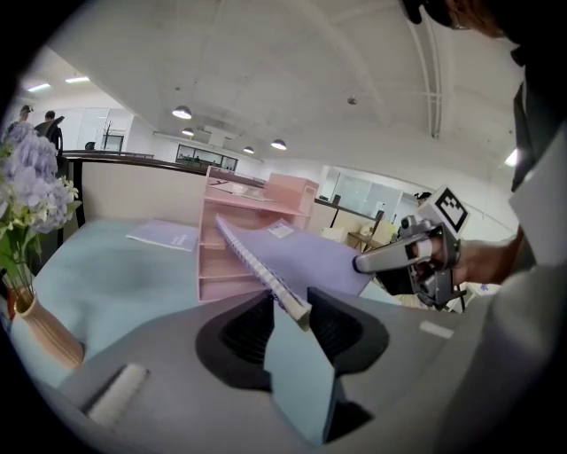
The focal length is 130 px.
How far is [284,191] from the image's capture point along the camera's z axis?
0.42 metres

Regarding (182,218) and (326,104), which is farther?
(326,104)

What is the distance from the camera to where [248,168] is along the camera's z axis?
605.9cm

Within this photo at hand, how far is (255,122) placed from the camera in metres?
4.49

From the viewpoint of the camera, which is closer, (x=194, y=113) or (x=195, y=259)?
(x=195, y=259)

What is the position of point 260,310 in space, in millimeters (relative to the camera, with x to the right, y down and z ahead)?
(-17, 57, 78)

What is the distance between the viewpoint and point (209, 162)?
215.83 inches

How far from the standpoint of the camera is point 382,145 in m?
2.76

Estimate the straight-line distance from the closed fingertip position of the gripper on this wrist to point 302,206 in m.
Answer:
0.29

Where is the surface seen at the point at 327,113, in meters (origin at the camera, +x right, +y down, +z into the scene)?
(1.235, -3.309, 3.198)

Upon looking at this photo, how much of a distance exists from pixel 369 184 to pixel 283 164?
3.67 metres

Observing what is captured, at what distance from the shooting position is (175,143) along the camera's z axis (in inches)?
172.76

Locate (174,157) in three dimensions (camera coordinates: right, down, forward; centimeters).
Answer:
(-505.8, -306.3, 460.3)

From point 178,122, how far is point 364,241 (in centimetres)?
703.9

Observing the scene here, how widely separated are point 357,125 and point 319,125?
4.431 ft

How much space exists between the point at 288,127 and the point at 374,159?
3.35 meters

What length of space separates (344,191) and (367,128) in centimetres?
273.9

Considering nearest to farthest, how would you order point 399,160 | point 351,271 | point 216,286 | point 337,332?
point 337,332 → point 351,271 → point 216,286 → point 399,160

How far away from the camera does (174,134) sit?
4027 millimetres

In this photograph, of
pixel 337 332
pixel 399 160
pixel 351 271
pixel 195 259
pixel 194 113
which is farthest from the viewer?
pixel 194 113

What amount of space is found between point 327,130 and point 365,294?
4858 mm

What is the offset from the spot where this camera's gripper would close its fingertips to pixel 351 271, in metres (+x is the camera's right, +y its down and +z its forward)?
(0.079, 0.009, 0.051)

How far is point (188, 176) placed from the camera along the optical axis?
49.3 cm

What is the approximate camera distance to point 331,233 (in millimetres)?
1086

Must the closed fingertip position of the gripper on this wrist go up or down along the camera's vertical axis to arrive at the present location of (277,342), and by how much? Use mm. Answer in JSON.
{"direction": "down", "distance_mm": 201}

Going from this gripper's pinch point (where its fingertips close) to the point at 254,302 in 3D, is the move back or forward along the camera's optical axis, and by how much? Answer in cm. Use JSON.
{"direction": "back", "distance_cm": 3.3}

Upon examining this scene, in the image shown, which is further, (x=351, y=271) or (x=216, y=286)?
(x=216, y=286)
